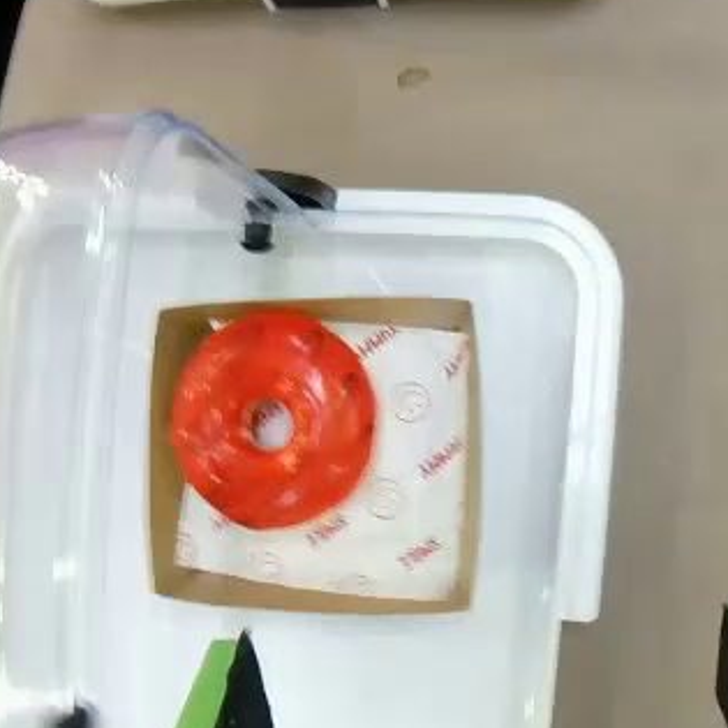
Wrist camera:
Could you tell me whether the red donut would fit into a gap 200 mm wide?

yes

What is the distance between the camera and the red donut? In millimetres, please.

~343 mm

